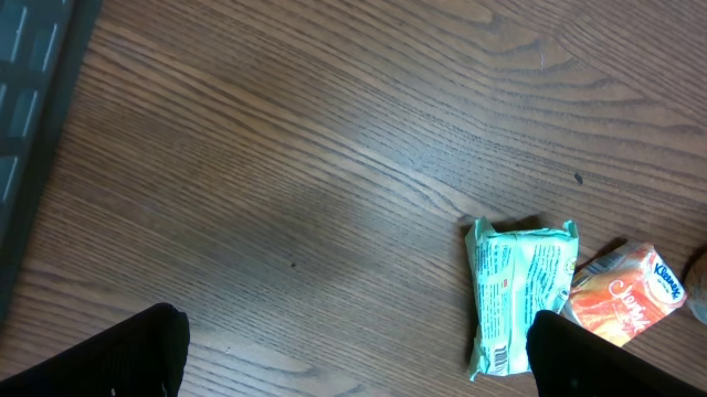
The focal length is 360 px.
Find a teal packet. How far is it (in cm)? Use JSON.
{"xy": [521, 260], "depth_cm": 23.9}
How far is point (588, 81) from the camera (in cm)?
25.9
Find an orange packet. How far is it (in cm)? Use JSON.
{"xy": [626, 292], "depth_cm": 24.9}
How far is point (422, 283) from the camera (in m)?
0.27
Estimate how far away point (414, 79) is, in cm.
24.8
